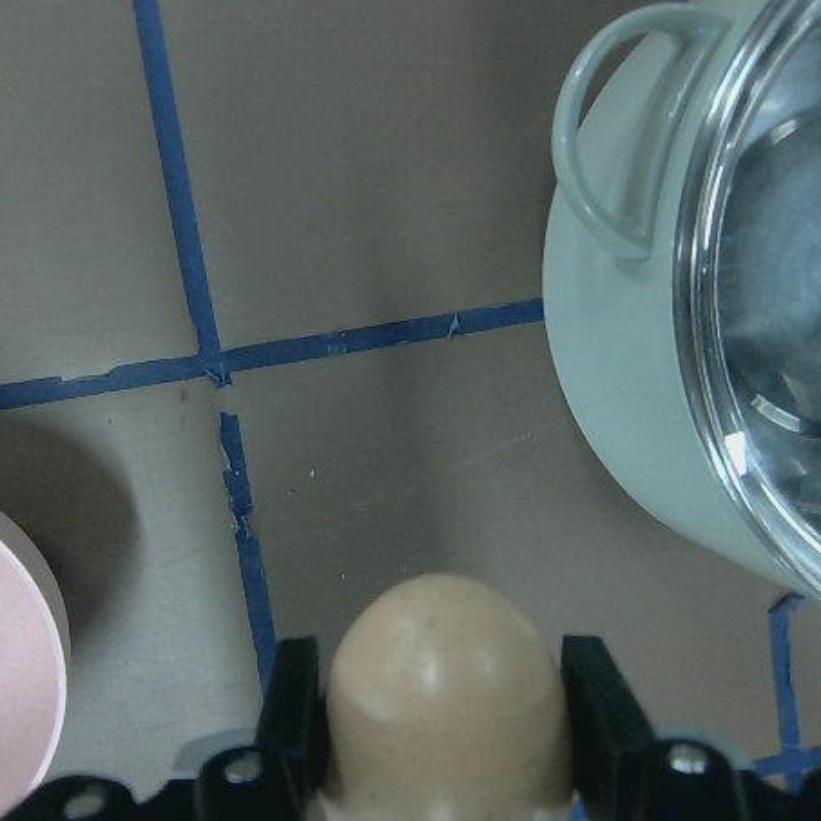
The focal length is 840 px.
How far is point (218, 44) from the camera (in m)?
0.34
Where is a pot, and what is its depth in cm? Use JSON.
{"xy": [743, 294], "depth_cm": 32.8}
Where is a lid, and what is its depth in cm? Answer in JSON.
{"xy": [812, 251], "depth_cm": 32.8}
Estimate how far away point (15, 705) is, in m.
0.34
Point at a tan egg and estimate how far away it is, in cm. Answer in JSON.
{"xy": [446, 698], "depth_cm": 14.1}
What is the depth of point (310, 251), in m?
0.35
